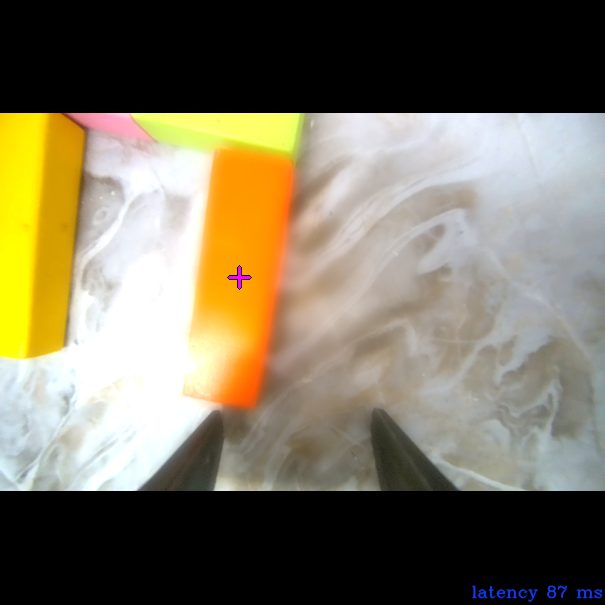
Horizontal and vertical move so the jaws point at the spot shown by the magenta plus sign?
2.3 centimeters left, 6.0 centimeters up

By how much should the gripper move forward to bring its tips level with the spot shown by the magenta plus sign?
1.2 centimeters

